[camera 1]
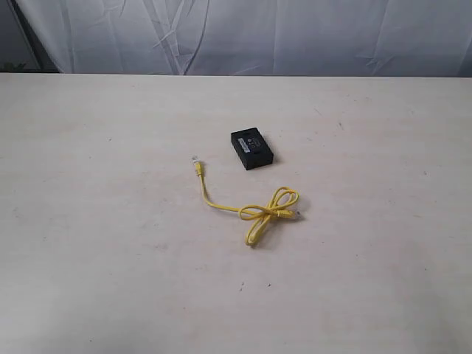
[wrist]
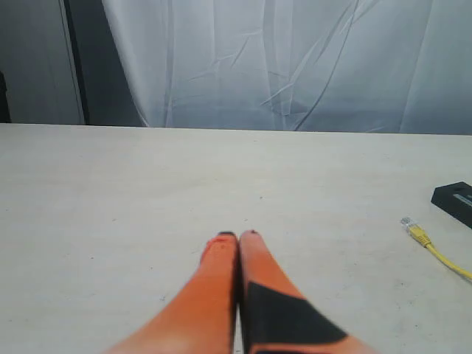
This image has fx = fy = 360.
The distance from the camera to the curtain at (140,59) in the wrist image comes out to 71.0cm.
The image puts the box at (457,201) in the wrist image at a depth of 46.9cm.
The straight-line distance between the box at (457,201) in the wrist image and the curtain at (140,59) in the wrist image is 58.3cm.
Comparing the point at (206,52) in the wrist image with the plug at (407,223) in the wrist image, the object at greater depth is the point at (206,52) in the wrist image.
